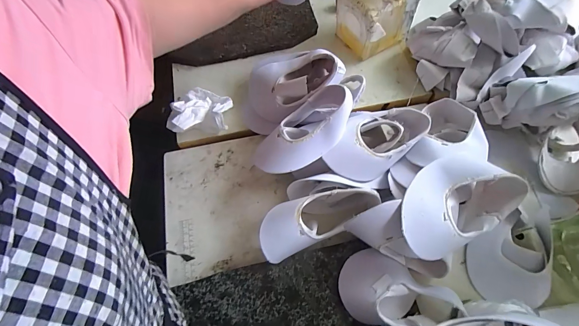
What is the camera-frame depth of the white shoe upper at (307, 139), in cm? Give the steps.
Opposite edges: (259, 168), (351, 94)
True size across the view: about 19.8 cm
Size in the image = sqrt((351 - 259)^2 + (168 - 94)^2) = 118 px
Focal length: about 300 px
Depth = focal length * true size / size in the image = 300 * 19.8 / 118 = 50.3 cm
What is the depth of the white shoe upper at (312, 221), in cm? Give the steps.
Opposite edges: (261, 248), (376, 191)
True size across the view: about 20.5 cm
Size in the image = sqrt((376 - 261)^2 + (248 - 191)^2) = 128 px
Depth = focal length * true size / size in the image = 300 * 20.5 / 128 = 48.0 cm
